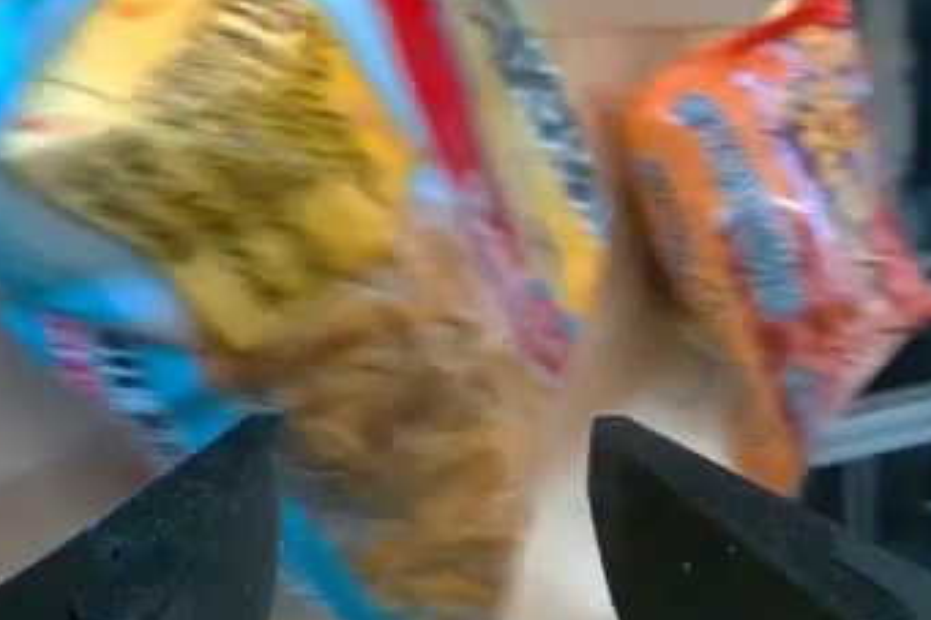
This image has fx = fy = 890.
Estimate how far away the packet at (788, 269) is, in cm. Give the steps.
Actual span ≈ 12.0 cm
Edges: (725, 41), (830, 420)
Span in pixels = √((830 − 725)² + (420 − 41)²) = 393 px
Depth = focal length × actual span ÷ span in pixels = 890 × 12.0 ÷ 393 = 27.2 cm
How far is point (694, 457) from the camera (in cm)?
9.2
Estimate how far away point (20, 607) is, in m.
0.06
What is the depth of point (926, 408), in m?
0.40
